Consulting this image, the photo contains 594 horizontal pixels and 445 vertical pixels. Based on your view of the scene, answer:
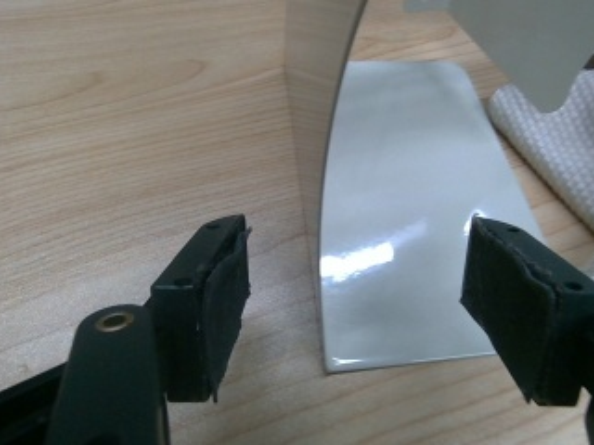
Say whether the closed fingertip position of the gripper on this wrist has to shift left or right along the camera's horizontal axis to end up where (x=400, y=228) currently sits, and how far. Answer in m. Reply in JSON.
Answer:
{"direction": "right", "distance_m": 0.020}

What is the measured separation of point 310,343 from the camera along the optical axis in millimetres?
116

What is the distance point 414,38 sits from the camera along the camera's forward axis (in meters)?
0.204

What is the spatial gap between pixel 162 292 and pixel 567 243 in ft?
0.463

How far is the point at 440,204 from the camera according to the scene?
0.146 meters

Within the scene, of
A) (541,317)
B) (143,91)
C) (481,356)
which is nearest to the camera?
(541,317)

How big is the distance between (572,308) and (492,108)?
13.1 centimetres

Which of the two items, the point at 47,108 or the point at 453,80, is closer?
the point at 47,108

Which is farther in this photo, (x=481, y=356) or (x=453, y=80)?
(x=453, y=80)

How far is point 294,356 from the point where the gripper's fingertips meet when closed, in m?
0.036

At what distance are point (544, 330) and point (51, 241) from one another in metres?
0.134

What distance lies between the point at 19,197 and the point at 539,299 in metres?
0.151

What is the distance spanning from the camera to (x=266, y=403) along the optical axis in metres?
0.107

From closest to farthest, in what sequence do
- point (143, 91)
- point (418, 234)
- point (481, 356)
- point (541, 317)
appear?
point (541, 317) → point (481, 356) → point (418, 234) → point (143, 91)

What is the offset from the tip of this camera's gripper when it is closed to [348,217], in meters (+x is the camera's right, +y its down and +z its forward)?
(0.002, -0.008, 0.028)

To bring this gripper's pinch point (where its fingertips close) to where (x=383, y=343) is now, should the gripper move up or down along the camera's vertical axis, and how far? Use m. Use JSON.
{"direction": "down", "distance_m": 0.029}

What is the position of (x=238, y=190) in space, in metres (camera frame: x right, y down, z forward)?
(-0.021, -0.012, 0.144)

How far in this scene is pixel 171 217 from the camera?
0.445ft

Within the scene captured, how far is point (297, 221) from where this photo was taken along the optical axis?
0.139 meters

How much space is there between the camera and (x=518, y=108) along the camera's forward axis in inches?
6.44

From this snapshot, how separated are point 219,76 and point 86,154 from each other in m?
0.064

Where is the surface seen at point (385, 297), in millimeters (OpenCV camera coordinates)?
(28, 24, 125)

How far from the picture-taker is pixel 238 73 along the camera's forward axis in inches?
7.01

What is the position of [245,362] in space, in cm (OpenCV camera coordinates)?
(-1.4, 3.9, 11.2)

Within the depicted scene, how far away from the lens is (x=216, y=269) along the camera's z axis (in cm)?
7.7

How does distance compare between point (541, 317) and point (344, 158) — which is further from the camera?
point (344, 158)

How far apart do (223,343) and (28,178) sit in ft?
0.343
